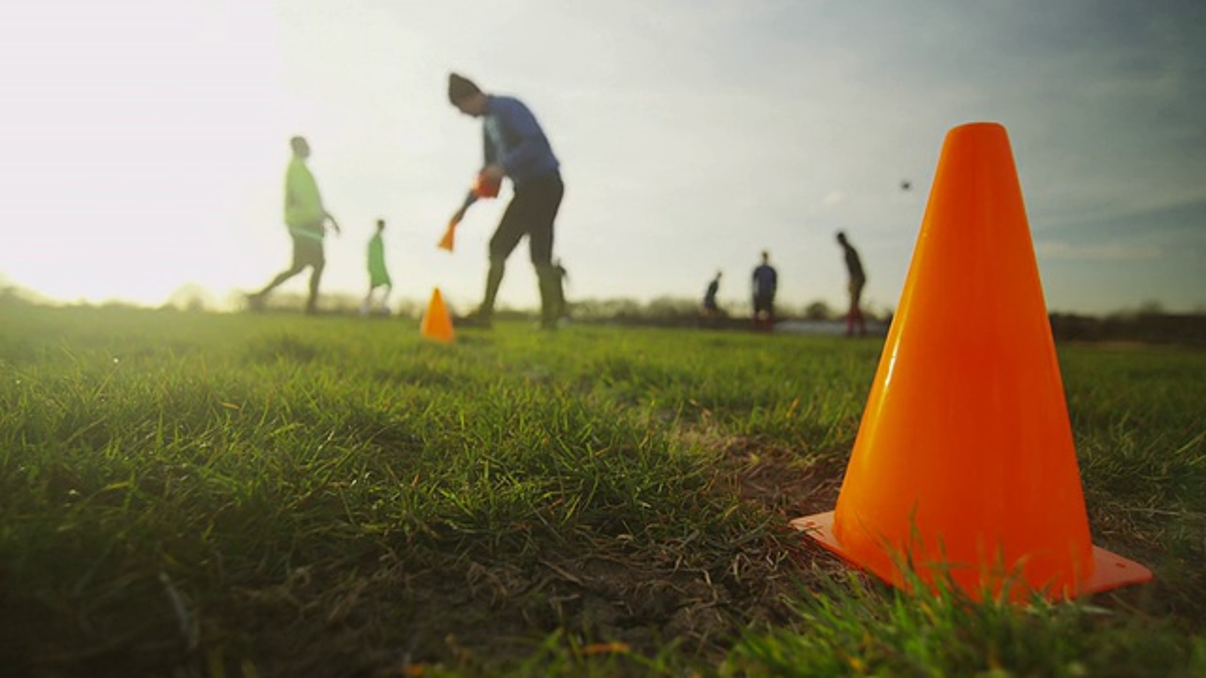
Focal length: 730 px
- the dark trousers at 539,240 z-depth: 481 centimetres
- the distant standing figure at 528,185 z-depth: 462 centimetres
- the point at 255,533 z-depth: 156 centimetres
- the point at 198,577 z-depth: 147 centimetres
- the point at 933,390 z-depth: 165 centimetres
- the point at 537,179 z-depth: 461 centimetres
